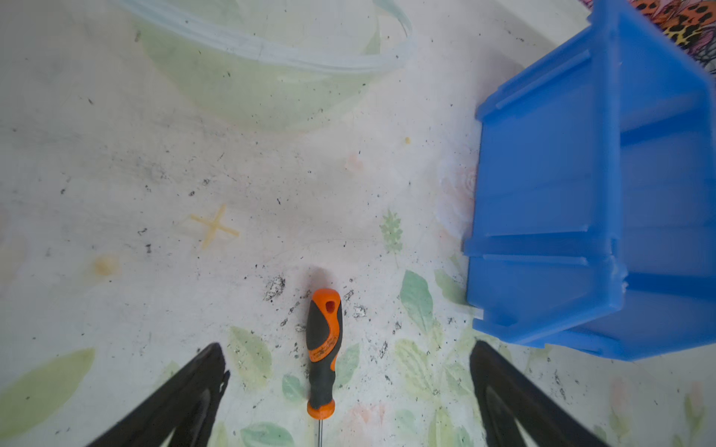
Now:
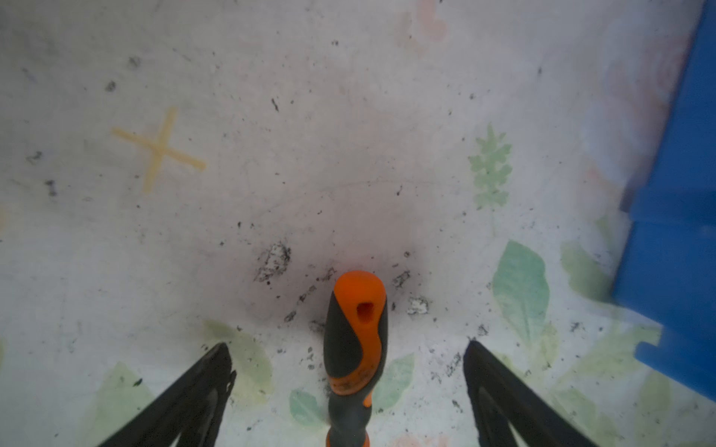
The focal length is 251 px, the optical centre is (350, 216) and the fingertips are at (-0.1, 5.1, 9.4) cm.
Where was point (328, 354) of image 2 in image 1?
[310, 337]
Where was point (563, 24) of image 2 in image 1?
[417, 162]
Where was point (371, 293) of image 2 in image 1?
[333, 296]
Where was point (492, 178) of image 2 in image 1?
[392, 236]
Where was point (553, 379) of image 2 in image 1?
[443, 356]
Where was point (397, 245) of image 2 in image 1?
[345, 275]
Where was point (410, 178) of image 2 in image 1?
[350, 237]
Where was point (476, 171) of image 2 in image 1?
[384, 232]
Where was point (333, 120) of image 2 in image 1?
[309, 208]
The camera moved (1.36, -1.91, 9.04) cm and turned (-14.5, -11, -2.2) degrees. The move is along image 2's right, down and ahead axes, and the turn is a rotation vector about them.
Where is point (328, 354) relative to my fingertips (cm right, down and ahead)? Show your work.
In image 1: (310, 337)
Lens distortion: small
Without the rotation = (310, 337) rotated by (14.5, 11, 2.2) degrees = (357, 264)
Shift in y = 264 - 354 = -90 px
Pixels from centre = 264 - 216 = 48 px
Depth = (focal length · move down - pixels from centre · move ahead) / shift = (251 · (-1.91) - 48 · 9.04) / (-90) = (-479.41 - 433.92) / (-90) = -913.33 / (-90) = 10.1 cm
Right of the camera ≈ -0.9 cm
Down from the camera ≈ 5.2 cm
Offset = (right, down, depth) - fingertips = (-0.9, 5.2, 10.1) - (-0.1, 5.1, 9.4) = (-0.8, 0.1, 0.7) cm
Between the fingers? maybe
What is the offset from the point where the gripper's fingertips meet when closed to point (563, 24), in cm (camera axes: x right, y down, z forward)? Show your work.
In image 1: (417, 162)
Lens distortion: small
Without the rotation = (417, 162) rotated by (14.5, 11, 2.2) degrees = (486, 87)
Shift in x = 486 - 563 = -77 px
Pixels from centre = 486 - 350 = 136 px
Depth = (focal length · move right - pixels from centre · move ahead) / shift = (251 · 1.36 - 136 · 9.04) / (-77) = (341.36 - 1229.44) / (-77) = -888.08 / (-77) = 11.5 cm
Right of the camera ≈ 9.8 cm
Down from the camera ≈ -8.2 cm
Offset = (right, down, depth) - fingertips = (9.8, -8.2, 11.5) - (-0.1, 5.1, 9.4) = (9.9, -13.3, 2.1) cm
Between the fingers? no
